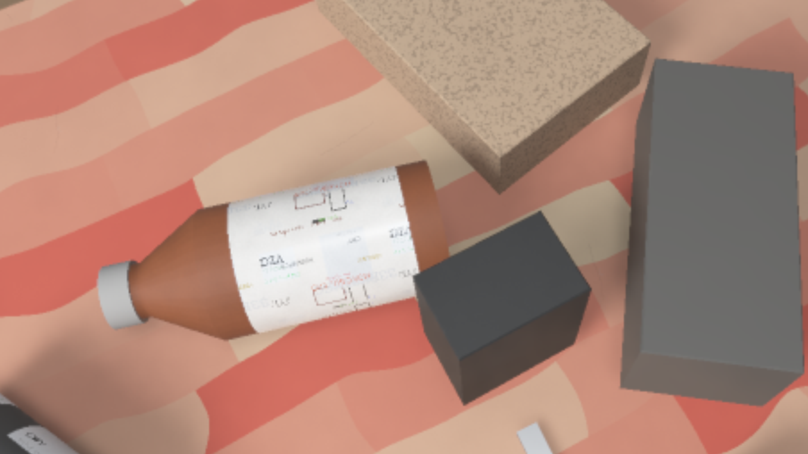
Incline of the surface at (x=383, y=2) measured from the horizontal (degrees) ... 0
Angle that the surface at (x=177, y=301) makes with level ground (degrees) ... 53
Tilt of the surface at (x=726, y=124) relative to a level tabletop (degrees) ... 0
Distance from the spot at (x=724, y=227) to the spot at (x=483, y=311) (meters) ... 0.116
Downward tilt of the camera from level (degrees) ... 65
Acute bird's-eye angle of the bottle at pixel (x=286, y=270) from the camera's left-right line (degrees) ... 12
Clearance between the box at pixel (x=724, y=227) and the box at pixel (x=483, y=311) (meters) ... 0.023
